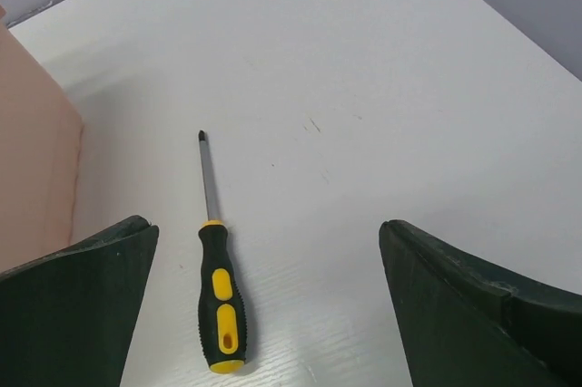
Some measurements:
Question: Tell me: right or left, which direction moves the gripper away from the bin at <0, 164>?
Options: left | right
Answer: right

Question: Which way, left or right, should the screwdriver at <212, 250> be dragged across the image to reach the bin at <0, 164>?
Options: left | right
Answer: left

Question: Assess: does a 2.4 in forward motion of the gripper leave the fingertips short of the bin at <0, 164>?
Options: No | Yes
Answer: Yes

